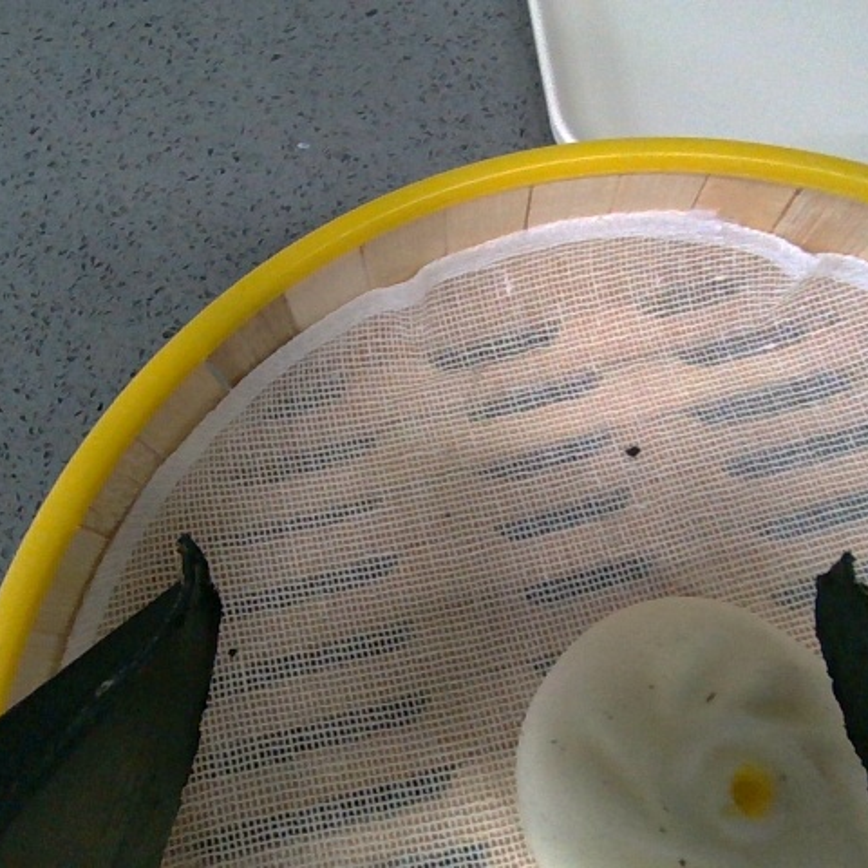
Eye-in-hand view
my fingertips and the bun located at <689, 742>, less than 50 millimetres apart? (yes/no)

yes

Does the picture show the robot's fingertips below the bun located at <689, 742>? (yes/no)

no

